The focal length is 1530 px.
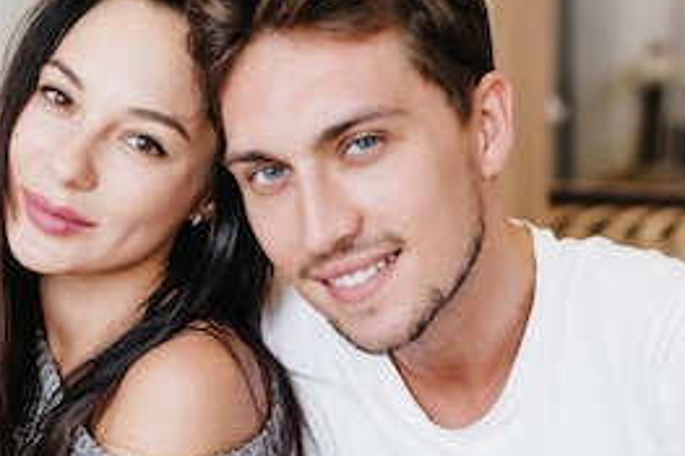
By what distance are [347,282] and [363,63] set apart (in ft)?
0.53

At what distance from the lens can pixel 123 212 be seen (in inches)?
47.8

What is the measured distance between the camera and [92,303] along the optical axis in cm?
129

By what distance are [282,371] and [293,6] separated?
29cm

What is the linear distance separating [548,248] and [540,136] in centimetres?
167

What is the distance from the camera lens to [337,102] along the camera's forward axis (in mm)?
1123

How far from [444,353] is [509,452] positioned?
96 millimetres

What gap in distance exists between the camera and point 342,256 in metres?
1.12

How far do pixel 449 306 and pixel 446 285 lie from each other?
2 centimetres

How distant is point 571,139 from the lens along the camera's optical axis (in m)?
8.40

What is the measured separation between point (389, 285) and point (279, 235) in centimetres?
9

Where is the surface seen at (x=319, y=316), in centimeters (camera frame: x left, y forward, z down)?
(2, 127, 7)

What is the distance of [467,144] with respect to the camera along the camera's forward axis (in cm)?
122

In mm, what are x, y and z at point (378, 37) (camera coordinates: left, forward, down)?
(-27, 1151, -141)

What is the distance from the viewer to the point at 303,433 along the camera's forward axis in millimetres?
1245

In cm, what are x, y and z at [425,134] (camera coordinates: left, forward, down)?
(-6, 116, -7)

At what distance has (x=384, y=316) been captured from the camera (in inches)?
44.4

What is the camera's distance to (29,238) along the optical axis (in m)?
1.23
